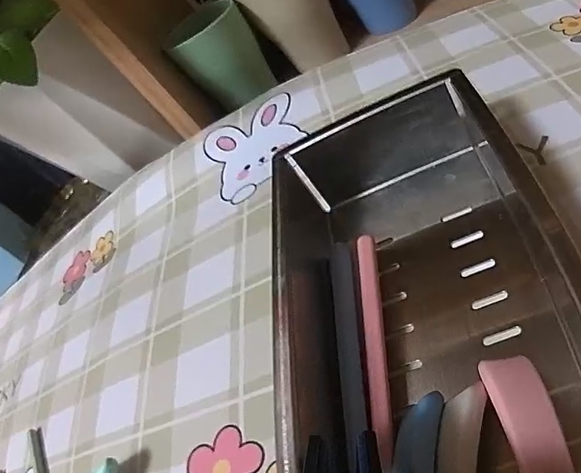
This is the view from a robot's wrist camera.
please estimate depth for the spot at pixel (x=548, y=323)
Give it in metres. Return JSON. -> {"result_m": 0.141}
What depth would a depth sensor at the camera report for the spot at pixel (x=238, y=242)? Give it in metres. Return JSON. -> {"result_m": 0.270}
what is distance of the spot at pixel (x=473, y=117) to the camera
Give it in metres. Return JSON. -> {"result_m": 0.176}
